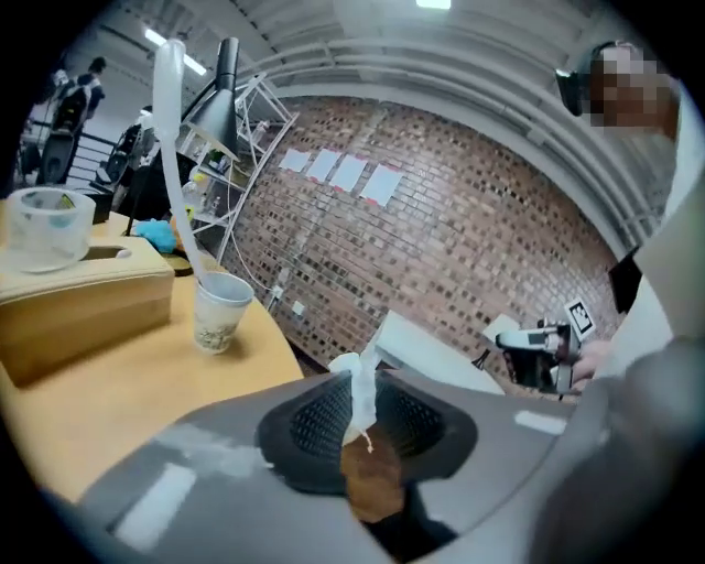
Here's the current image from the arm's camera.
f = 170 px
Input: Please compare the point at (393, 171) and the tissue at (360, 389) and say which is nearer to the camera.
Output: the tissue at (360, 389)
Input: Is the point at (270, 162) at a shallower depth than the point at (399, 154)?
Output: nope
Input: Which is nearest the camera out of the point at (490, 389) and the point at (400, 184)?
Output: the point at (490, 389)
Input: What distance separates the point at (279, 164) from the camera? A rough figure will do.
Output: approximately 1.35 metres
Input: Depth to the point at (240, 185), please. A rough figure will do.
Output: approximately 1.32 metres
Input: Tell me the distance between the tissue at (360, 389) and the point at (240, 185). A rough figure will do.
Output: approximately 2.02 metres
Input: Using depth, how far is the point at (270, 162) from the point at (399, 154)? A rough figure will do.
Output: approximately 1.30 metres
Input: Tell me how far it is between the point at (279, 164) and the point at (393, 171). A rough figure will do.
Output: approximately 1.14 metres
